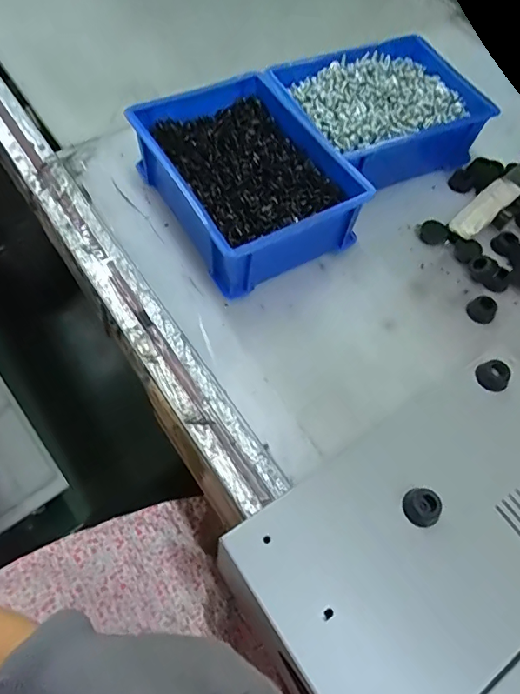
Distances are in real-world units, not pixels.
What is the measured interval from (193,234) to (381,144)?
0.617 feet

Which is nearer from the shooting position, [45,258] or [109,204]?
[109,204]

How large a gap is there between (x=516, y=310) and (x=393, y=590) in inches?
10.64

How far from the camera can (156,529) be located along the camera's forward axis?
1.446ft

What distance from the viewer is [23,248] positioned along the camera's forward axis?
4.044ft

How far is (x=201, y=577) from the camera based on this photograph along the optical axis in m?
0.442

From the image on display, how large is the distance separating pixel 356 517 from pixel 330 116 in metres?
0.370

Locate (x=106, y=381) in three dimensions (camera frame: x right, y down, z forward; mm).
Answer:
(-436, 98, 1408)

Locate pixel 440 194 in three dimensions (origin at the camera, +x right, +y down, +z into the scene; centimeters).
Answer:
(18.6, -15.7, 51.0)

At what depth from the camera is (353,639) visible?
29.9cm

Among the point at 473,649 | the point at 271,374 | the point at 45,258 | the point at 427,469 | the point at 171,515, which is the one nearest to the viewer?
the point at 473,649

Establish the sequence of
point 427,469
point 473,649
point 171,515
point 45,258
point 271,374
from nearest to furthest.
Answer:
1. point 473,649
2. point 427,469
3. point 271,374
4. point 171,515
5. point 45,258

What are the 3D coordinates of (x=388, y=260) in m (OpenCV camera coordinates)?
(0.119, -0.080, 0.461)

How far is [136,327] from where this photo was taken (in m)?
0.404

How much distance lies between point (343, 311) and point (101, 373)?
1.110 m

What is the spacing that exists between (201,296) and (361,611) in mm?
266

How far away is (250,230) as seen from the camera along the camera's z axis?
16.28 inches

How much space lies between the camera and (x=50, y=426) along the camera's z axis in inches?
54.26

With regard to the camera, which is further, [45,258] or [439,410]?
[45,258]

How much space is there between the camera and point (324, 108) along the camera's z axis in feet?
1.590

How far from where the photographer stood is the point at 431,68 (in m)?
0.525

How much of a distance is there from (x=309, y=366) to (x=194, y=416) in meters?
0.099

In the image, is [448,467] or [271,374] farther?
[271,374]
